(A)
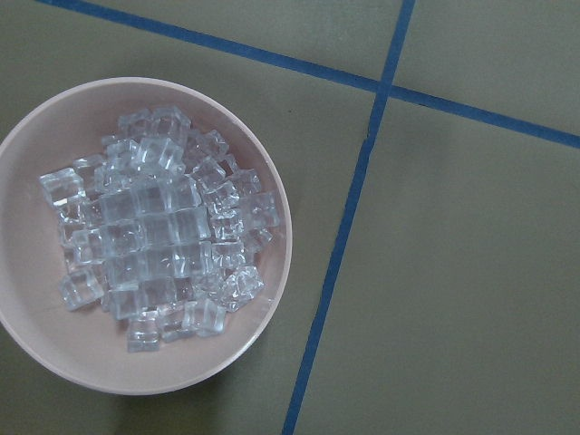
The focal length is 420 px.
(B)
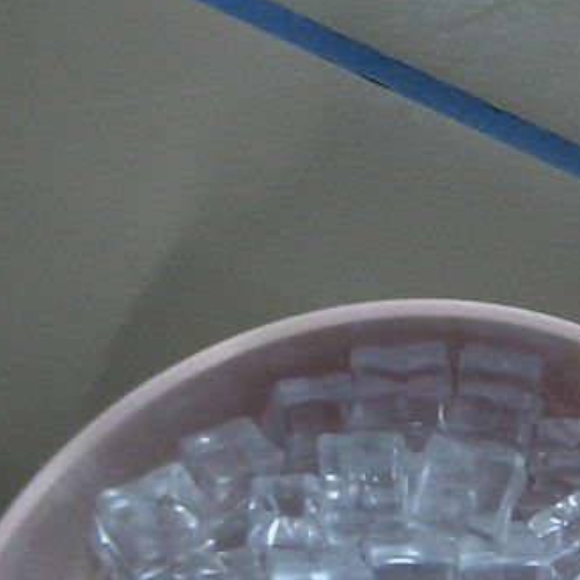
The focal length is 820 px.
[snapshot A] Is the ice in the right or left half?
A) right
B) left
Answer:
B
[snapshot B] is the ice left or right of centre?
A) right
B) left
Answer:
A
